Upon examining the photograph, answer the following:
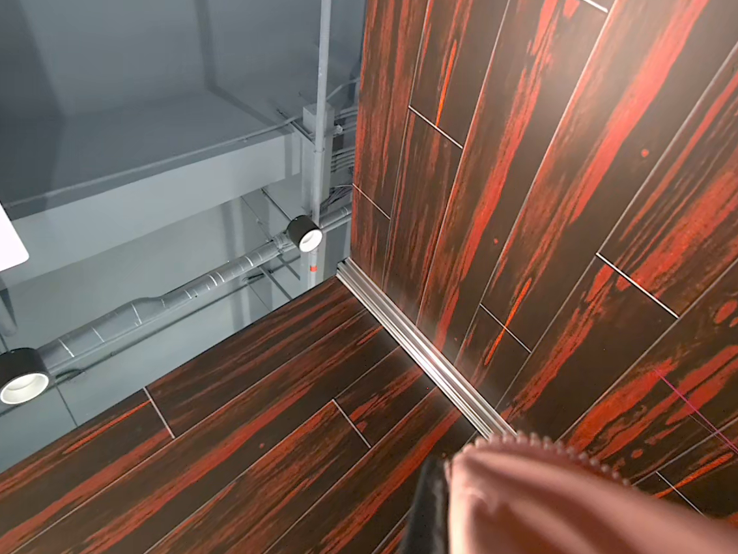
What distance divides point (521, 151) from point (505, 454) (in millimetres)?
478

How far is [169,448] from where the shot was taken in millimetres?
791

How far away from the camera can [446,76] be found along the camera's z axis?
1.831 ft

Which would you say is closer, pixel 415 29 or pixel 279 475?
pixel 415 29

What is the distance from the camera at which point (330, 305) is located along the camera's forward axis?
3.248 feet

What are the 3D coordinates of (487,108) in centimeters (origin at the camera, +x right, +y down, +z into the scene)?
(15.5, -20.4, 52.9)

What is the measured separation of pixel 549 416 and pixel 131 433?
2.205 feet

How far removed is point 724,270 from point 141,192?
2.379m

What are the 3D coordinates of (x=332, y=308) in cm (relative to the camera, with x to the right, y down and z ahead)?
(-6.6, 5.9, 98.8)

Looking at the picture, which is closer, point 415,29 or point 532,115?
point 532,115

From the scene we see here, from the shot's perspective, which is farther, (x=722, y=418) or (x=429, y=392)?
(x=429, y=392)

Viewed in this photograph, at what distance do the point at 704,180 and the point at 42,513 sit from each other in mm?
931

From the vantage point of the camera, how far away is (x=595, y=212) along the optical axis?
0.476 m

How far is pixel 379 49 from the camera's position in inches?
24.90

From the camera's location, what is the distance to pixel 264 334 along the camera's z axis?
0.928 meters

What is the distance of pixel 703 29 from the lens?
0.316 m

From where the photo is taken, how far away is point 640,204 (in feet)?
1.404

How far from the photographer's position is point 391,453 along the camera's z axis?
82.1 cm

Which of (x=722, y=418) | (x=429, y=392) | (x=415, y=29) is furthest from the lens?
(x=429, y=392)

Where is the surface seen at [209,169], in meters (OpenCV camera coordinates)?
(-0.798, -0.537, 2.428)

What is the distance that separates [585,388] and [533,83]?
41.9 centimetres

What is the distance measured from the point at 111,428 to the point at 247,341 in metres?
0.229

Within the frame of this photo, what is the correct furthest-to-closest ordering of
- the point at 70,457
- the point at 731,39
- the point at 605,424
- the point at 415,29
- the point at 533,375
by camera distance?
the point at 70,457, the point at 533,375, the point at 605,424, the point at 415,29, the point at 731,39
